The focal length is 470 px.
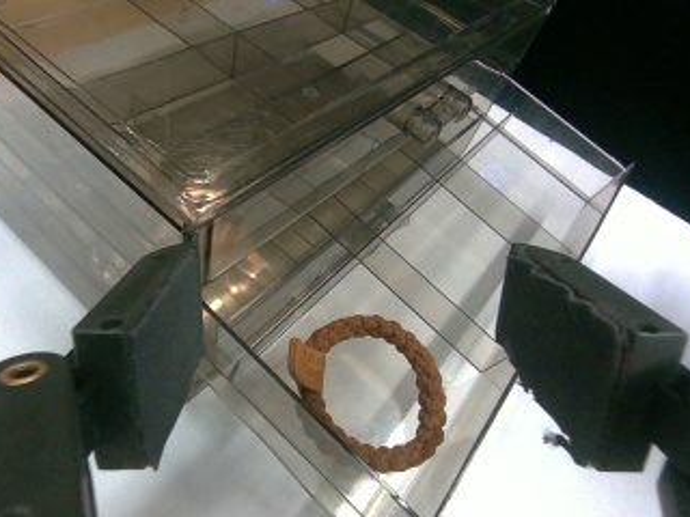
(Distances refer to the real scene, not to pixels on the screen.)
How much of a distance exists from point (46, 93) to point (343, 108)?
7.5 centimetres

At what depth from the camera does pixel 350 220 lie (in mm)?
195

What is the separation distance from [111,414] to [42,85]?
86 millimetres

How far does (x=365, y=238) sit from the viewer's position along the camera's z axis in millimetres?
231

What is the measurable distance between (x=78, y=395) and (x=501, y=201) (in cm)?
27.6

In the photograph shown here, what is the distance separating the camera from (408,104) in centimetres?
16.2

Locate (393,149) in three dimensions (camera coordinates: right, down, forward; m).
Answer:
(0.018, -0.041, 0.179)

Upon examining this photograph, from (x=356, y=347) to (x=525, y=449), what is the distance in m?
0.082

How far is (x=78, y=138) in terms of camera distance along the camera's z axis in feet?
0.332

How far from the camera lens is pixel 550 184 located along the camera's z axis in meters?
0.292

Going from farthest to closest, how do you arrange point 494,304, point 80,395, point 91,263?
point 494,304, point 91,263, point 80,395

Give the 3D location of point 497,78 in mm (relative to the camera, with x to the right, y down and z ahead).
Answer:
(78, -94, 249)

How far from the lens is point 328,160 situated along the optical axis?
13.6cm

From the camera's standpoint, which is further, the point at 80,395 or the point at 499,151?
the point at 499,151

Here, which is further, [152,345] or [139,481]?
[139,481]

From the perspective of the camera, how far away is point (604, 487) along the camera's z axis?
204mm

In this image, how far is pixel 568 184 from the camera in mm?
282

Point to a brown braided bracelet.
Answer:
(371,390)
